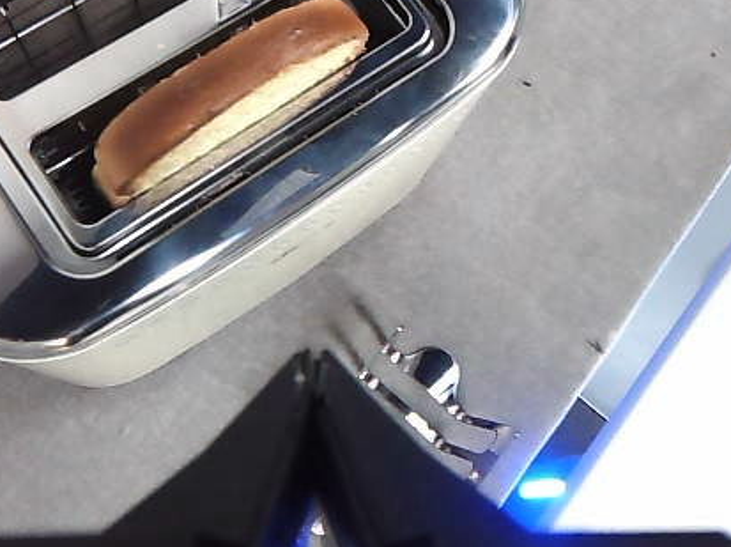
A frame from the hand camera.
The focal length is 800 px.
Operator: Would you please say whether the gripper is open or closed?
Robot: The gripper appears closed, with its finger tips together.
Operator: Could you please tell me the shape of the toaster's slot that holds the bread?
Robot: The slot is long and roughly rectangular with rounded corners.
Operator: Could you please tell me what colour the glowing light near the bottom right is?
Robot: The glowing light is blue.
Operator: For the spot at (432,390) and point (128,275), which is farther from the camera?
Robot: spot at (432,390)
